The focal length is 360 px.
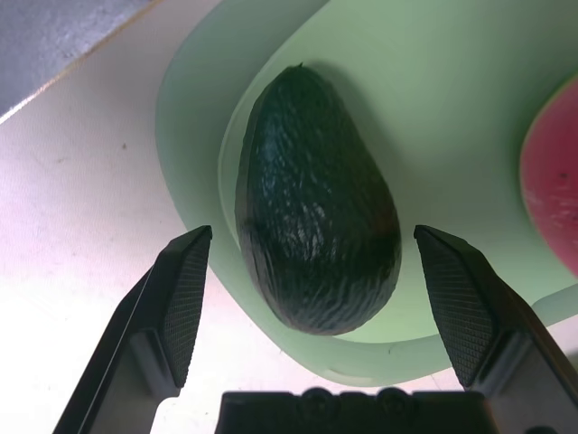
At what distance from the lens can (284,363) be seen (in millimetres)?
193

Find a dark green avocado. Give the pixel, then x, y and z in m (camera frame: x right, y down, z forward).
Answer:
(306, 181), at (0.007, -0.011, 0.114)

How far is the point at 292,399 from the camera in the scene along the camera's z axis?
0.206ft

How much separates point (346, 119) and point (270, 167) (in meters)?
0.033

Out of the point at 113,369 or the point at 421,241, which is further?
the point at 421,241

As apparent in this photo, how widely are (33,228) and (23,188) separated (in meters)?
0.019

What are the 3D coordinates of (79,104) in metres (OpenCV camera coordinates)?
(-0.082, -0.045, 0.142)

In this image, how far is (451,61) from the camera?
0.134m

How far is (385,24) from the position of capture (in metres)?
0.129

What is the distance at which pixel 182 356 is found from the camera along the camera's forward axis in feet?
0.288

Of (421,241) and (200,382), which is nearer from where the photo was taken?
(421,241)

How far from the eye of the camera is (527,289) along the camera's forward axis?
174 millimetres

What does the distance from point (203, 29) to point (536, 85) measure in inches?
5.12

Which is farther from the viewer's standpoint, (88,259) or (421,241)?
(88,259)

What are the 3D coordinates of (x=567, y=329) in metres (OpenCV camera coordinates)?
(0.148, 0.059, 0.184)

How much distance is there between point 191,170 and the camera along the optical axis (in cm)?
15.2

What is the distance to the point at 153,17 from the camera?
0.131 meters

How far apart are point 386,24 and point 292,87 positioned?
4.5 cm
